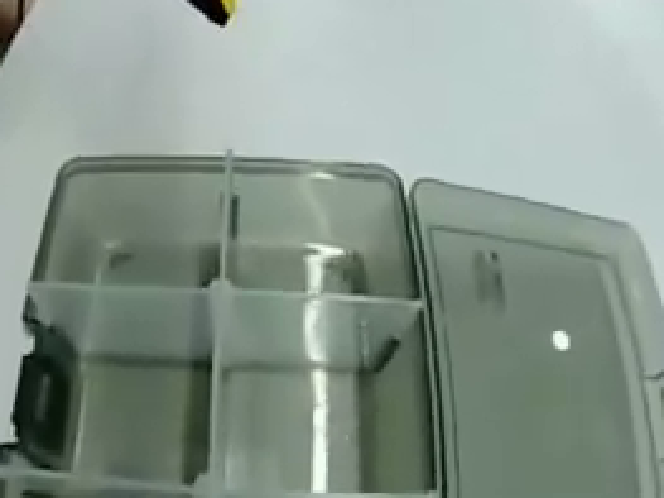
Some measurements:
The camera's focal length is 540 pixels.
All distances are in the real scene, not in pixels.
The distance from point (511, 428) to point (263, 29) is 25.1 cm.
Between point (511, 428) and point (445, 112), the one that comes first in depth is point (511, 428).
From where the picture was taken, point (203, 94) is about 26.0 cm away.
